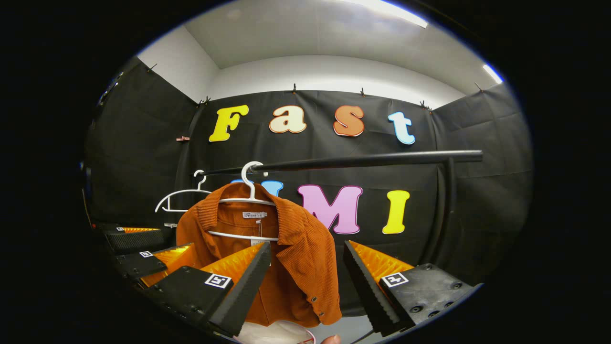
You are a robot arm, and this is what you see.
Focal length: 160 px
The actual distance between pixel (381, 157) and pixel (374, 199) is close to 67 centimeters.
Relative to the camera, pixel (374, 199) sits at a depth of 78 centimeters.
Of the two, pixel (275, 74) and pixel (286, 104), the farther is pixel (275, 74).
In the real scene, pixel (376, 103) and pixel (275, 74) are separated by 128 centimeters, point to point.
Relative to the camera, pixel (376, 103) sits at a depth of 92 centimeters.
